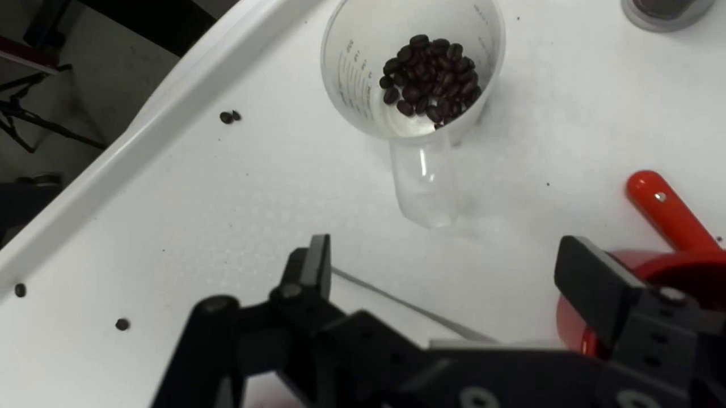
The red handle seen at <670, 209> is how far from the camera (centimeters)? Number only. 22.2
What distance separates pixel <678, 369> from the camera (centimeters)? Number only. 8.4
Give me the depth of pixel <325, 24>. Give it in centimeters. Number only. 28.8
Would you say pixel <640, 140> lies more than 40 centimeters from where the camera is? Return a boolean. false
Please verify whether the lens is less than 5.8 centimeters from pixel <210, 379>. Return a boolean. false
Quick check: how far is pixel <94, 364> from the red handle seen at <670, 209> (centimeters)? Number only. 41.1
